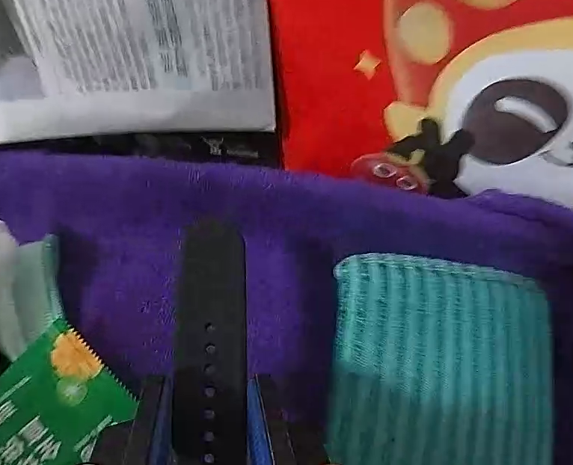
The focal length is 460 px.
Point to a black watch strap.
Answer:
[211, 315]

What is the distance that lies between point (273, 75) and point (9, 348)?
0.148m

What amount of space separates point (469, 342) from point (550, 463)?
0.056 meters

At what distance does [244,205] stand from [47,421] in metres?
0.112

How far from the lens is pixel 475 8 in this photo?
0.117m

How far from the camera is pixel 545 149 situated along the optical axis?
0.479 ft

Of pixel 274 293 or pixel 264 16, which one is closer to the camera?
pixel 264 16

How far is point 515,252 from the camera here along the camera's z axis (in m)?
0.162

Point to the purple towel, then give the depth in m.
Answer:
(124, 211), 0.190 m

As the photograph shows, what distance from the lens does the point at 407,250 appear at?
173 millimetres

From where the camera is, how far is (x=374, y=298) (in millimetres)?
160

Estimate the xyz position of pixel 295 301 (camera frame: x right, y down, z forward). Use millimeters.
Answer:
(4, 27, 176)

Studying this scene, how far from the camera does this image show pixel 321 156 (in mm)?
183

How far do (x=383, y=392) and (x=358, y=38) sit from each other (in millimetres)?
114

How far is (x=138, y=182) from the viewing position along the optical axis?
0.182 meters

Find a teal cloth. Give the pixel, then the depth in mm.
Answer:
(438, 368), 147 mm

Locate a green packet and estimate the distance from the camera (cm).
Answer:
(5, 436), 13.4 cm

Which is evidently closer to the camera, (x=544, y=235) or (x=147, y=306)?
(x=544, y=235)

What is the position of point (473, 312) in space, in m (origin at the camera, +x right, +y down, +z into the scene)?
(0.069, 0.028, 0.158)

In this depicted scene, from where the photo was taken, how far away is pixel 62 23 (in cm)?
14.2

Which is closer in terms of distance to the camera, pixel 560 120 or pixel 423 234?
pixel 560 120
